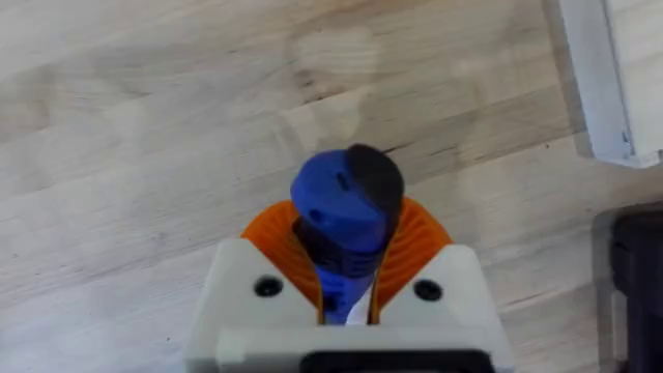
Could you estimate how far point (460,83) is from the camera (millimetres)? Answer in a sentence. Along the camera's viewing axis, point (460,83) is 320 millimetres out.
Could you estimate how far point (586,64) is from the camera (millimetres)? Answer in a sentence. Along the camera's viewing axis, point (586,64) is 303 millimetres out.
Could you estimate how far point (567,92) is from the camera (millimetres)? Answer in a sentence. Along the camera's viewing axis, point (567,92) is 324 millimetres out.
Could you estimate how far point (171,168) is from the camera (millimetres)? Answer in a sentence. Along the camera's viewing axis, point (171,168) is 332 millimetres out.
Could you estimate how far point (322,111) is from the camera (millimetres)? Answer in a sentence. Along the camera's viewing axis, point (322,111) is 323 millimetres out.
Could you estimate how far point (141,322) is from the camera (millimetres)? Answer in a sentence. Along the camera's viewing axis, point (141,322) is 362 millimetres out.
